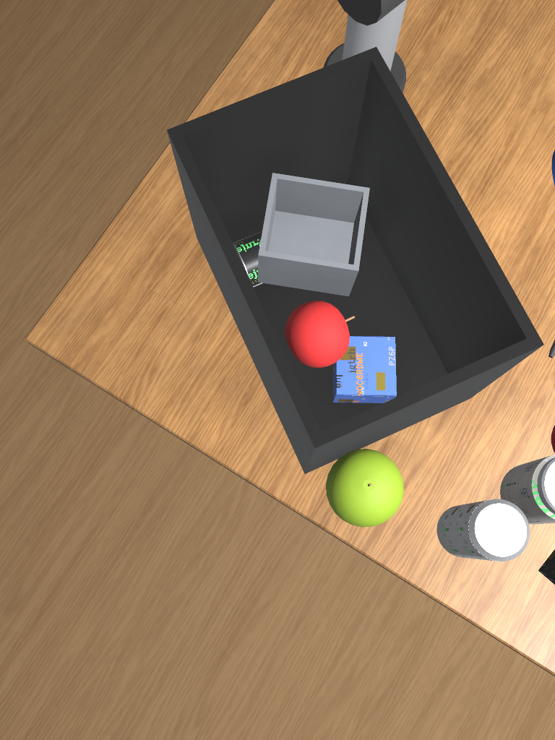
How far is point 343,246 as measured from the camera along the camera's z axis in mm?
743

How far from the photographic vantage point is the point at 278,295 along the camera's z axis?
0.788m

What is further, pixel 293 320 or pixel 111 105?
pixel 111 105

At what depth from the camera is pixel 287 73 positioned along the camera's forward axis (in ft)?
2.820

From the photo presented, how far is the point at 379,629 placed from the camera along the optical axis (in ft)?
5.105

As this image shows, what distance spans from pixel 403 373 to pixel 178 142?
346 mm

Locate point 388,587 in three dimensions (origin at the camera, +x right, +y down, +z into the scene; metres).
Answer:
(0.252, 0.495, 1.577)

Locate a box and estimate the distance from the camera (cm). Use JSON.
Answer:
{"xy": [366, 371], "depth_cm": 72.2}

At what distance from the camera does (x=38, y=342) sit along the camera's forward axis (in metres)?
0.779

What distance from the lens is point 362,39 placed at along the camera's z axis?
0.729 m

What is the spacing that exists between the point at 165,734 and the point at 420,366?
1158 millimetres

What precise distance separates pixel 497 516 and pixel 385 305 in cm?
28.0

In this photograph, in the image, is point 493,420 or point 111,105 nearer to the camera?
point 493,420

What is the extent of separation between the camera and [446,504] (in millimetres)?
736

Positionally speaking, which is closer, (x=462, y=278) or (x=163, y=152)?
(x=462, y=278)

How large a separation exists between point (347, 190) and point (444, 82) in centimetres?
28.1

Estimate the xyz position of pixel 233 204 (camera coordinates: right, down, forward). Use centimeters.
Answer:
(-4.7, -17.9, 75.0)

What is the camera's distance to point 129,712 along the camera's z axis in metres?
1.518
